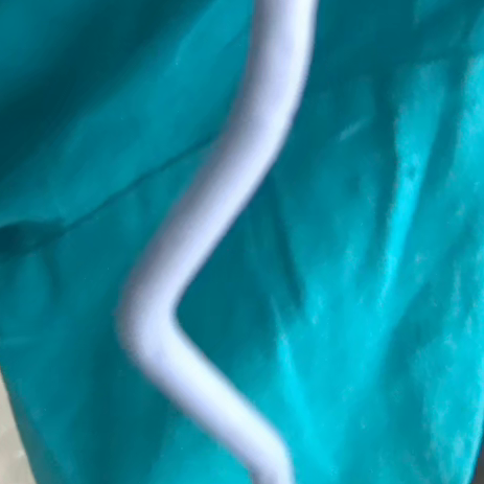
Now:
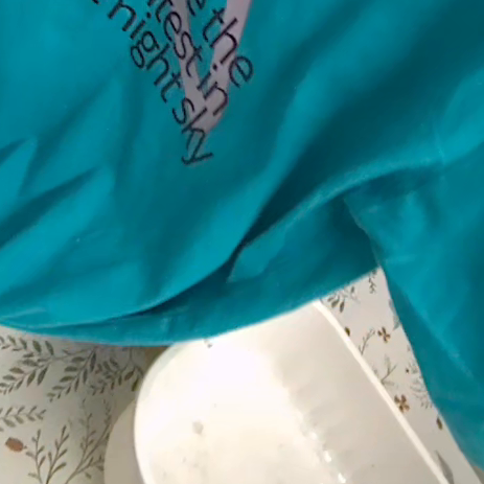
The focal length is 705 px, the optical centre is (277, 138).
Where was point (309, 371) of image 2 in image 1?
[8, 419]
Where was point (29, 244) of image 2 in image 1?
out of view
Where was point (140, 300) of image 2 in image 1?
out of view
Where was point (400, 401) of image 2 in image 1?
hidden
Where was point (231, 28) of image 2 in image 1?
out of view
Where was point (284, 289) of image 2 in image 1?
out of view
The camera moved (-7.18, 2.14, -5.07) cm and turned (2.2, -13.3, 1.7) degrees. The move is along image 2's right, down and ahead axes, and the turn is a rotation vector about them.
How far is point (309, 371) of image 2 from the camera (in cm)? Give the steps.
Same point in image 1: (8, 419)
Lens distortion: small, but non-square pixels can throw off triangulation
Estimated depth ≈ 45.6 cm
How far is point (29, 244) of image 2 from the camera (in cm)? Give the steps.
Same point in image 1: out of view, so can't triangulate
Estimated depth ≈ 35.4 cm
